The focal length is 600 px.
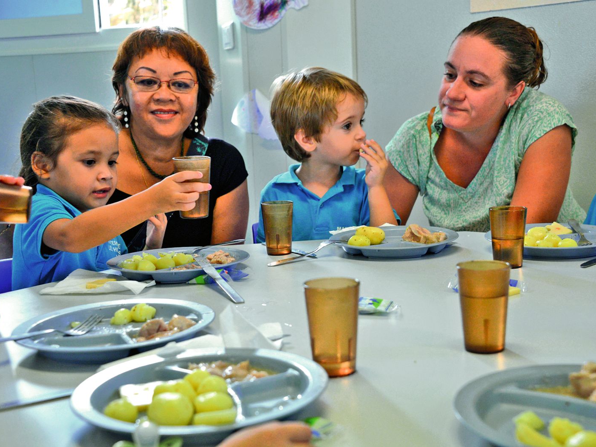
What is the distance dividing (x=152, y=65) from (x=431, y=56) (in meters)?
1.59

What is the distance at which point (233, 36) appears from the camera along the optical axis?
12.2 ft

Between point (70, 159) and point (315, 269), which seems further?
point (70, 159)

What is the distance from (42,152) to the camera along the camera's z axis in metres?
1.70

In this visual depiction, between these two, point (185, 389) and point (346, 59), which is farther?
point (346, 59)

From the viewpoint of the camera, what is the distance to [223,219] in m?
2.24

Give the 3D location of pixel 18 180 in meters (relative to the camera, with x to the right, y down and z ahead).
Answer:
(-0.51, -0.08, 1.08)

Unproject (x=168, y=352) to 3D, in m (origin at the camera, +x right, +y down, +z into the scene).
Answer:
(-0.18, 0.18, 0.83)

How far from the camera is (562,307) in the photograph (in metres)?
1.04

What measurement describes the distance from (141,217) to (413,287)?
0.69 metres

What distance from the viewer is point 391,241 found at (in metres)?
1.65

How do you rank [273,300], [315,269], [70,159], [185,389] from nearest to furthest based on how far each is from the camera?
[185,389]
[273,300]
[315,269]
[70,159]

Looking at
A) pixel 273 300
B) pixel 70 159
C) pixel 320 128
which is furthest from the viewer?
pixel 320 128

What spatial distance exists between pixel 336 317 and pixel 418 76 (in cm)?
263

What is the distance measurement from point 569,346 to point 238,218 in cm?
156

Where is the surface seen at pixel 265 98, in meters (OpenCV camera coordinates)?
(-0.20, -0.76, 3.61)

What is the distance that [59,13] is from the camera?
13.0ft

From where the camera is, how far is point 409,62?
10.5ft

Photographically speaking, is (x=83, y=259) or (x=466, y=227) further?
(x=466, y=227)

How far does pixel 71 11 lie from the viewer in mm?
3962

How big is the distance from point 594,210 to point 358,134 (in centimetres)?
86

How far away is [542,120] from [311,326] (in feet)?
5.37

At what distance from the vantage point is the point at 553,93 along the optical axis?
272cm
